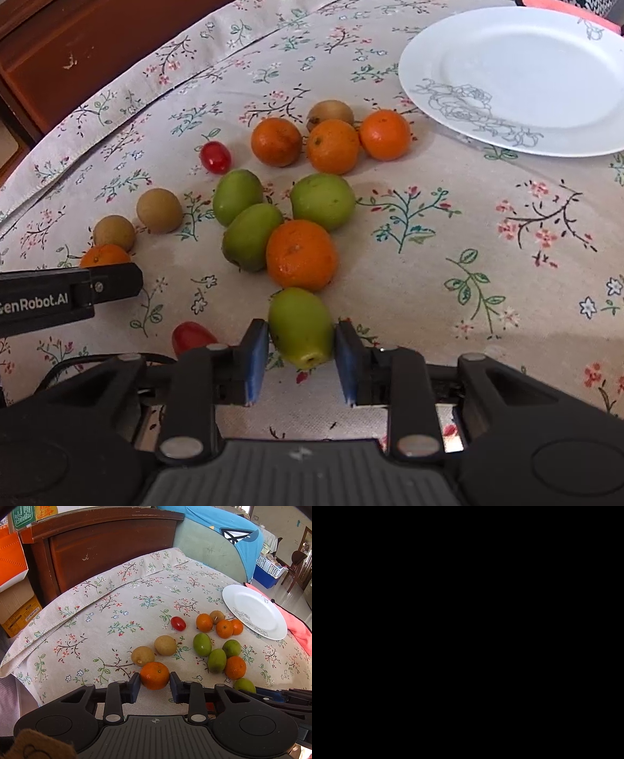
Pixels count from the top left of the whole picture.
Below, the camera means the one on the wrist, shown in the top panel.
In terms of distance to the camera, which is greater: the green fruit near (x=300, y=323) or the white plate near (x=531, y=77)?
the white plate
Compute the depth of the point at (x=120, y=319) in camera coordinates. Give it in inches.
8.5 inches
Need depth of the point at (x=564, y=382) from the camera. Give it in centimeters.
14.1 centimeters
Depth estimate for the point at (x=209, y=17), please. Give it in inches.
14.9 inches
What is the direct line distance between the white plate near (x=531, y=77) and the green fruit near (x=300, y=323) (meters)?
0.251 meters
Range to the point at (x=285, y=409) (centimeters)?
16.6 centimeters
